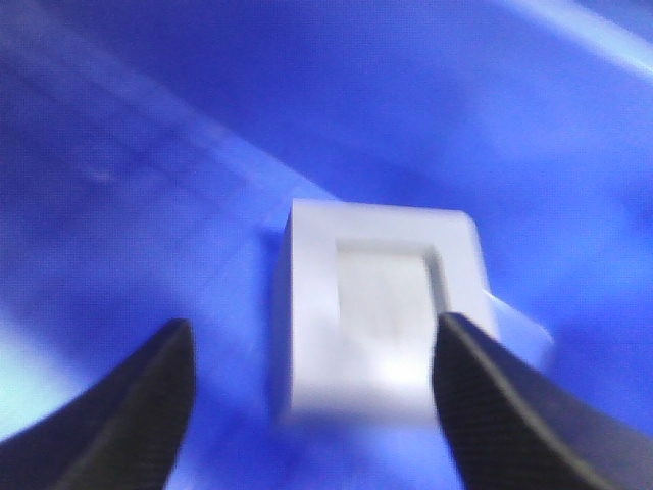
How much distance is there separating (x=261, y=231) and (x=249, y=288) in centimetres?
4.5

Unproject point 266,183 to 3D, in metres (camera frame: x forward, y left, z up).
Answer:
(0.371, 0.035, 0.030)

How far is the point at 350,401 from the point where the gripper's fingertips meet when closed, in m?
0.111

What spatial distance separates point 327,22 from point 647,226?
0.199m

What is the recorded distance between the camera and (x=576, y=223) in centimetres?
28.1

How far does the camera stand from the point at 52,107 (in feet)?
1.244

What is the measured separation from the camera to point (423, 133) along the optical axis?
295 mm

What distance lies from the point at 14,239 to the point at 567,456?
334 millimetres

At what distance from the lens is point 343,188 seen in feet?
1.198

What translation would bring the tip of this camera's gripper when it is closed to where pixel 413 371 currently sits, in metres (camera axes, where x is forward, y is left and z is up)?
(0.106, -0.045, -0.036)

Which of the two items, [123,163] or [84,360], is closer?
[84,360]

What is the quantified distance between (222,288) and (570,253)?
210mm

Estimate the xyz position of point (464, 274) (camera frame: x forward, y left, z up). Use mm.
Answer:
(256, -77, -26)

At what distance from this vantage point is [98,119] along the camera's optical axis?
0.380 m

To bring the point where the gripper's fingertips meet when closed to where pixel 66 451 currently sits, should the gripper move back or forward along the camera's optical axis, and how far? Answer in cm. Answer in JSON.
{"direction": "back", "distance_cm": 5.5}

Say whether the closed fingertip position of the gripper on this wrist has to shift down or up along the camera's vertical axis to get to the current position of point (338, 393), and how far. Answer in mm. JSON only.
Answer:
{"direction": "down", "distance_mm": 44}

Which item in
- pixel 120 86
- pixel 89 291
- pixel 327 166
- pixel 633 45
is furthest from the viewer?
pixel 120 86

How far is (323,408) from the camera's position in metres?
0.220

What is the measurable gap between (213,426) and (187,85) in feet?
0.805

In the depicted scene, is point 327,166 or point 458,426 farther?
point 327,166

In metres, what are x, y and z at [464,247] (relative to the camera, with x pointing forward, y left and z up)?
(0.265, -0.080, -0.013)

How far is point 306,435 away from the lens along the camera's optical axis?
276mm

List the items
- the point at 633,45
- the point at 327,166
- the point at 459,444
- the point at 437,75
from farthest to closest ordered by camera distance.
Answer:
the point at 327,166 > the point at 437,75 > the point at 633,45 > the point at 459,444

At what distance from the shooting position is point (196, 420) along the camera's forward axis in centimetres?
27.4

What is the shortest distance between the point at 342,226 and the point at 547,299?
0.150m

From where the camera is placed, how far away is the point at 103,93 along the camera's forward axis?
1.295ft

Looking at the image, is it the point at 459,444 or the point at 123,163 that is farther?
the point at 123,163
